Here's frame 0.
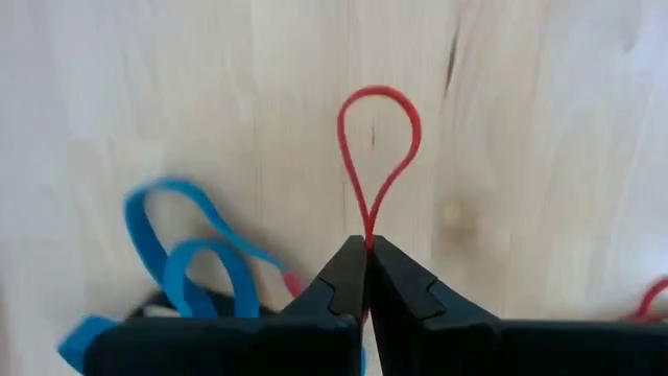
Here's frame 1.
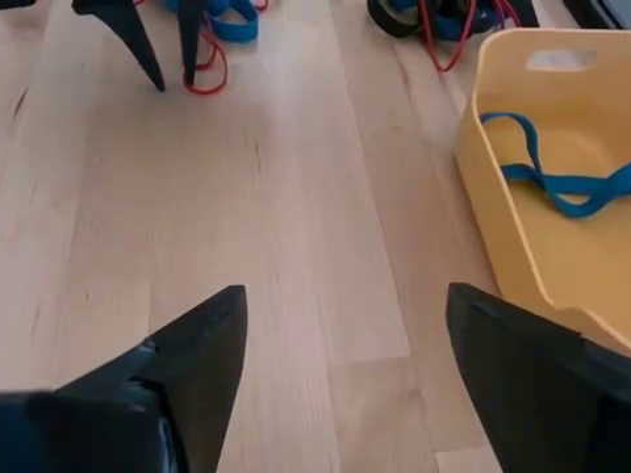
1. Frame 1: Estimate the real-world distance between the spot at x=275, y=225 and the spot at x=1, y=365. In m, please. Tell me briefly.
approx 0.161 m
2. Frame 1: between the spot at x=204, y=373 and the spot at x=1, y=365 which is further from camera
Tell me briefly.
the spot at x=1, y=365
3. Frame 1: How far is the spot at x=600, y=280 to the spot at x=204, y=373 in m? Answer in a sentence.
I get 0.278 m.
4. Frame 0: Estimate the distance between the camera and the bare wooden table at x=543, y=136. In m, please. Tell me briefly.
0.173 m, roughly.
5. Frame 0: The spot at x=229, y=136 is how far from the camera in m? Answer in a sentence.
I'd estimate 0.169 m.
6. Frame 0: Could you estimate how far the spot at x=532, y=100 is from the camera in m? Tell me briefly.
Roughly 0.169 m from the viewpoint.
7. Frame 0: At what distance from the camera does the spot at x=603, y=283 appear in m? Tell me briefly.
Roughly 0.192 m from the viewpoint.
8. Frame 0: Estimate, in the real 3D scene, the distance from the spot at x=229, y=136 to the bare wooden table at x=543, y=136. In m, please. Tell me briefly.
Roughly 0.160 m.
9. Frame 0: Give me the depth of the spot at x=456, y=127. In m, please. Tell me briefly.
Close to 0.171 m.
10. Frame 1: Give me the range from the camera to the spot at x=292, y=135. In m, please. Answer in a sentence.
The spot at x=292, y=135 sits about 0.303 m away.
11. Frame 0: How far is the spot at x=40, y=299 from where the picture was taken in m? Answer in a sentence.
That's 0.185 m.
